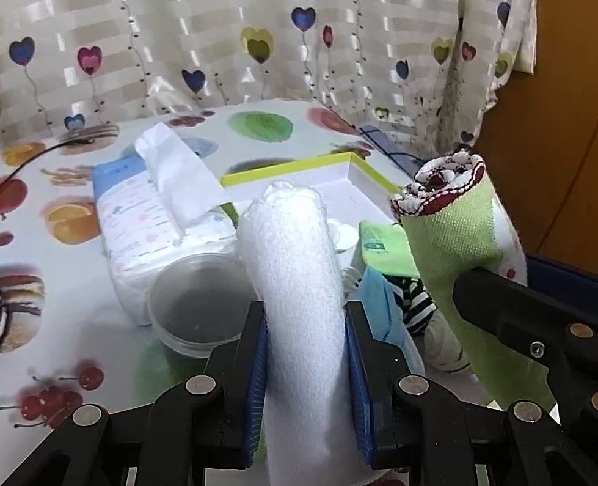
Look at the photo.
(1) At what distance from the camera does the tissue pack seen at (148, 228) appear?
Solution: That's 22.8cm.
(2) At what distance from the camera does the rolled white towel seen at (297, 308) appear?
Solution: That's 10.5cm.
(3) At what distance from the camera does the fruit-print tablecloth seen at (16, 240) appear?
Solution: That's 29.5cm.
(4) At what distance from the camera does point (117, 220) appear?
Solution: That's 23.6cm.
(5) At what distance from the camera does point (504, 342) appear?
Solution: That's 9.6cm.
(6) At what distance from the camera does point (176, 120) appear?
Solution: That's 49.8cm.
